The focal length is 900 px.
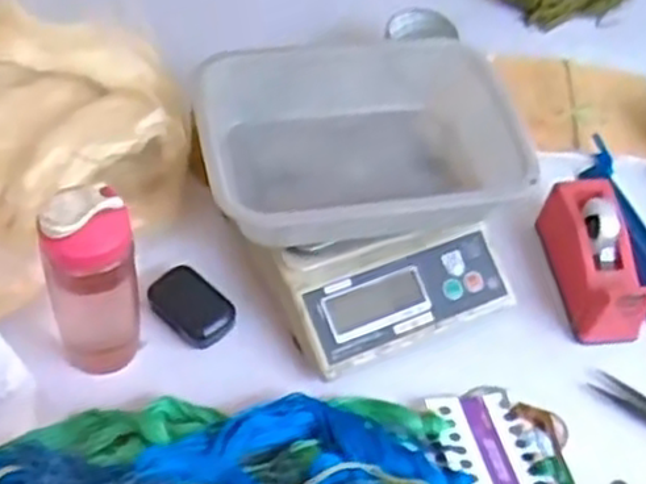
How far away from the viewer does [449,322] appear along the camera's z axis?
0.81 meters

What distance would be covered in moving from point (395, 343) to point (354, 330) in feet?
0.13

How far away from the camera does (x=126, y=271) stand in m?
0.70

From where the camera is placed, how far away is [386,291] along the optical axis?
31.29 inches

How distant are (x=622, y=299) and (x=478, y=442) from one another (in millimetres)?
188

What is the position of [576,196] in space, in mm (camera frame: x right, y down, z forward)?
(246, -44, 864)

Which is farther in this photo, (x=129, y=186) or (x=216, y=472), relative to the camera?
(x=129, y=186)

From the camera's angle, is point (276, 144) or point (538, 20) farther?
point (538, 20)

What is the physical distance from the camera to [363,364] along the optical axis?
2.543 ft

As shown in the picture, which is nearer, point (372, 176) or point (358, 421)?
point (358, 421)

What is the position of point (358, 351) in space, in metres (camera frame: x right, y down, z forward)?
(0.031, 0.095, 0.777)

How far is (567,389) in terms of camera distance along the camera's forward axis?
32.30 inches

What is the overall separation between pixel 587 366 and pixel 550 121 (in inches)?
13.18

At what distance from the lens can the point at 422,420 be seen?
74.9 centimetres

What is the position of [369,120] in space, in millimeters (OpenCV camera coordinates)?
(44, -117, 860)

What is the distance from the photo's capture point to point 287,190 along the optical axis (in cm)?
82.2

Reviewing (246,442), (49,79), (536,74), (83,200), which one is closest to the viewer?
(83,200)

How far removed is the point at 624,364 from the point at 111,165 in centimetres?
50.5

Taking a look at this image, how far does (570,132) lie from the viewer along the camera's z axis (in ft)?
3.34

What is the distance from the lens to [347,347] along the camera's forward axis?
0.78 metres

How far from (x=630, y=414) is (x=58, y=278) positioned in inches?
19.72

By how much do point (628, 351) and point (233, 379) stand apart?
1.220ft

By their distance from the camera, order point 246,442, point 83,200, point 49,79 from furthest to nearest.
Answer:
point 49,79 > point 246,442 > point 83,200
